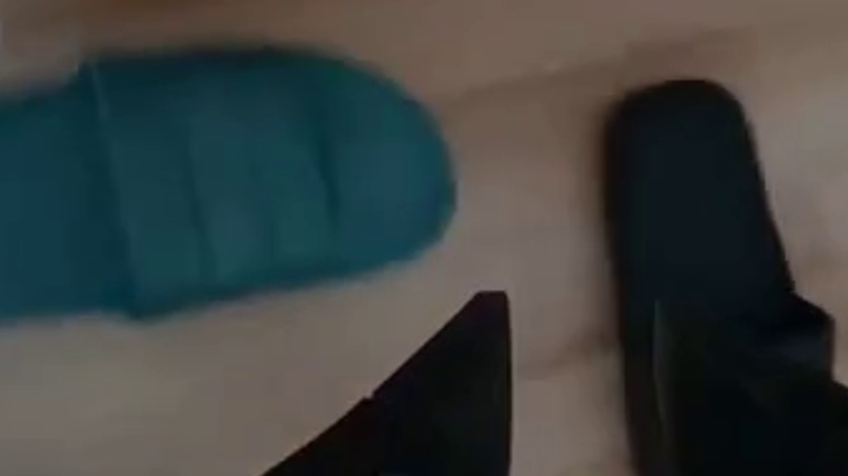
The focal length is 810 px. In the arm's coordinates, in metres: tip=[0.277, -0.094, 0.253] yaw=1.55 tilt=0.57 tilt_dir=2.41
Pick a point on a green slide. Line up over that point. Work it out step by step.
Green slide: at (267, 179)
Where the gripper would land: (309, 288)
Error right in the image ≈ -0.021 m
Error up in the image ≈ 0.042 m
Image right, in the arm's axes = (cos(yaw), sin(yaw)) = (cos(1.55), sin(1.55)) = (0.021, 1.000)
Image up, in the arm's axes = (-sin(yaw), cos(yaw)) = (-1.000, 0.021)
Move = error right × image right + error up × image up = -0.021 × (0.021, 1.000) + 0.042 × (-1.000, 0.021) = (-0.042, -0.020) m
New position = tip + move = (0.277, -0.094) + (-0.042, -0.020) = (0.235, -0.114) m
Distance to move = √((-0.042)² + (-0.020)²) = 0.047 m
Lined up to begin with (within 0.02 m)? 0.047 ≥ 0.02, so no
